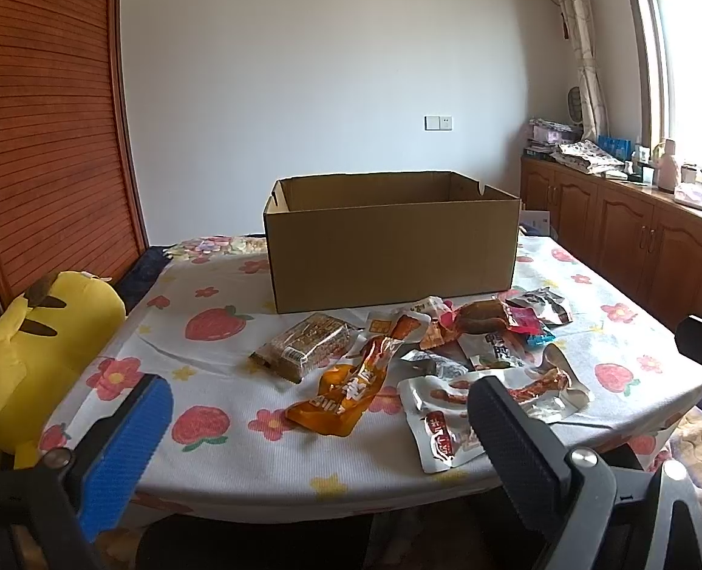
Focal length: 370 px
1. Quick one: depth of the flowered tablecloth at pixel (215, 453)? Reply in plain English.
From the viewpoint of this photo, the flowered tablecloth at pixel (215, 453) is 24.3cm away.
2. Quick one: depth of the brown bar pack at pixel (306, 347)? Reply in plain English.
From the viewpoint of this photo, the brown bar pack at pixel (306, 347) is 34.0cm away.
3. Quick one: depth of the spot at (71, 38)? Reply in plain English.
From the viewpoint of this photo, the spot at (71, 38) is 64.6cm away.
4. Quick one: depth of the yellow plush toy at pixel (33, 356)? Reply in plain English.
From the viewpoint of this photo, the yellow plush toy at pixel (33, 356) is 44.9cm away.
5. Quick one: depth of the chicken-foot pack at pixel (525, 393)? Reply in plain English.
From the viewpoint of this photo, the chicken-foot pack at pixel (525, 393) is 27.3cm away.
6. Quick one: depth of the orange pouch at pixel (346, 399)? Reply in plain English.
From the viewpoint of this photo, the orange pouch at pixel (346, 399) is 27.9cm away.
